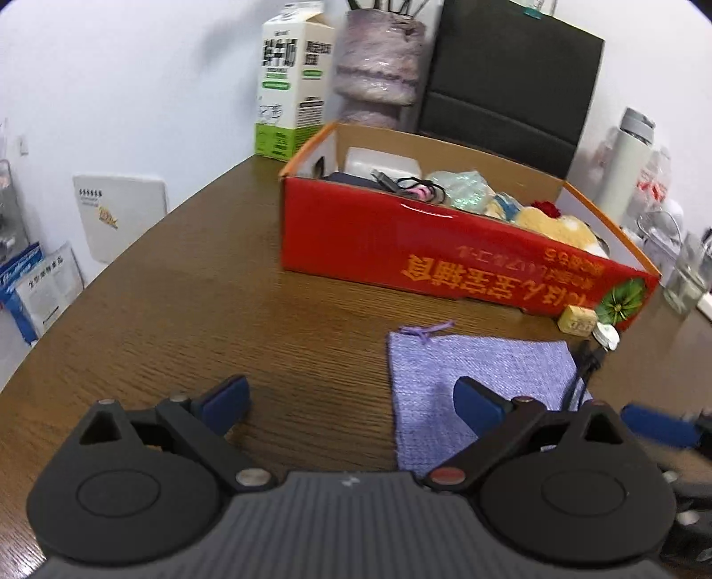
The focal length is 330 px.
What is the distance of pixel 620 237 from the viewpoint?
257 millimetres

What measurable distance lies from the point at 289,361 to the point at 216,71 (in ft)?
2.136

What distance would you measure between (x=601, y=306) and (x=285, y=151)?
15.99 inches

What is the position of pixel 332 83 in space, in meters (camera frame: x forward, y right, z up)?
(0.439, -0.030, 0.333)

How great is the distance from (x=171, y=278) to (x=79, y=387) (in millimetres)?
104

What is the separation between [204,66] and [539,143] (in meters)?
0.647

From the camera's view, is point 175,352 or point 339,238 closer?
point 175,352

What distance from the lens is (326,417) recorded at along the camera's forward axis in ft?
0.500

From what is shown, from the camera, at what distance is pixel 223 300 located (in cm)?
20.3

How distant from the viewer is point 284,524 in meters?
0.045

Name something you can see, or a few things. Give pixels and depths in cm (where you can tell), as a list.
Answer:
- purple pouch (481, 379)
- desk (178, 312): 18.9 cm

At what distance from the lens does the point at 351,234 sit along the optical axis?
20.6cm

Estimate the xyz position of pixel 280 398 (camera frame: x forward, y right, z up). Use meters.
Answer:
(0.157, -0.035, -0.050)

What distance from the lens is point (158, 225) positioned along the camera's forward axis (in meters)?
0.264

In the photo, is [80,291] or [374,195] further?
[80,291]

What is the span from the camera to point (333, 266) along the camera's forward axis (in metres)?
0.224

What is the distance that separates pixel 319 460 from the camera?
5.31 inches

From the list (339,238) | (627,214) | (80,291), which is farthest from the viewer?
(80,291)
